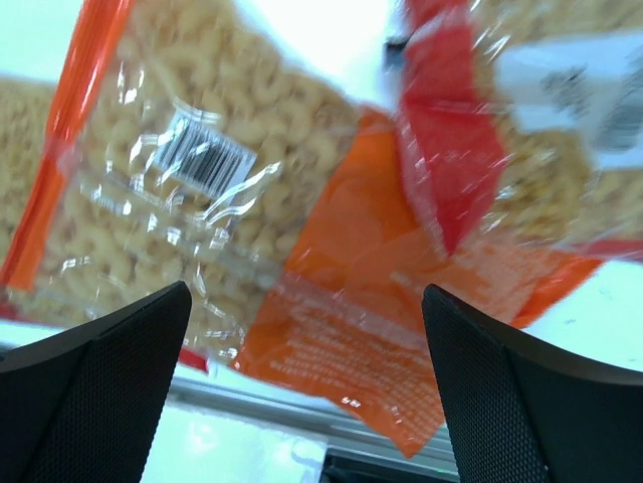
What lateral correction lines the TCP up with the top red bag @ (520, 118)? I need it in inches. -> 3.2 inches right.
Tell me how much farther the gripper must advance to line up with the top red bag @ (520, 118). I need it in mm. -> 52 millimeters.
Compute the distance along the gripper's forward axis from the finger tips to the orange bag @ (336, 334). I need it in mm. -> 16 millimeters.
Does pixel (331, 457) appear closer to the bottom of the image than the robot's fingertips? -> Yes.
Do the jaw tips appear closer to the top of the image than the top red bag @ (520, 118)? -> No.
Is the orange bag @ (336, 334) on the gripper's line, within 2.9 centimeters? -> No.
